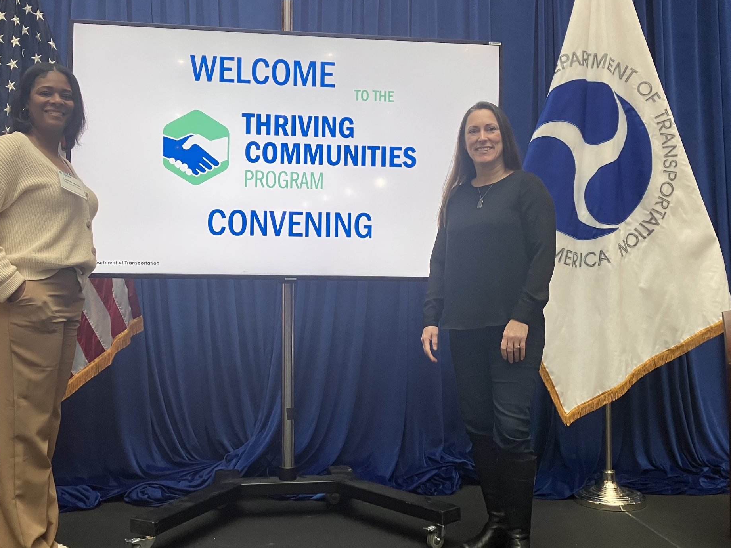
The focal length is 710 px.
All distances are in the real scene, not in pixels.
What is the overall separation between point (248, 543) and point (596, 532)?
4.26 ft

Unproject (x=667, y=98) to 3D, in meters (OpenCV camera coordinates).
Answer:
(1.49, -0.87, 3.58)

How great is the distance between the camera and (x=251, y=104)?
2.71 m

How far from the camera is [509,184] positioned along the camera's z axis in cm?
232

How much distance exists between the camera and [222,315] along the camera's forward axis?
11.1ft

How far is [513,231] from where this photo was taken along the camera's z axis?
2281 mm

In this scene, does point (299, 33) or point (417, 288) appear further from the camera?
point (417, 288)

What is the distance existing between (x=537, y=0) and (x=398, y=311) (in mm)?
1725

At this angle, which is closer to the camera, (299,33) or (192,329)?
(299,33)

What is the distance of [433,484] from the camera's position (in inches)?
129

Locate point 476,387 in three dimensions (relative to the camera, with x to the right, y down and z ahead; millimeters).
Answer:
(363, 372, 2401)

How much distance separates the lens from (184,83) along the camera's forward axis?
8.75 feet

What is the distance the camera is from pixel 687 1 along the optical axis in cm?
365

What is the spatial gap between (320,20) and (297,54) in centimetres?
78

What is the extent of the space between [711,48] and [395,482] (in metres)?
2.67

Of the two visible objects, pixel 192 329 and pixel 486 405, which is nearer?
pixel 486 405

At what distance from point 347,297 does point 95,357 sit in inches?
46.8

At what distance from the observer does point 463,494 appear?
322 centimetres

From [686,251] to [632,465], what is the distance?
43.9 inches

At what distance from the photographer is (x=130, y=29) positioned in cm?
263

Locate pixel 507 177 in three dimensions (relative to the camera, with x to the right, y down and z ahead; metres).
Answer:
(0.46, -0.32, 2.35)
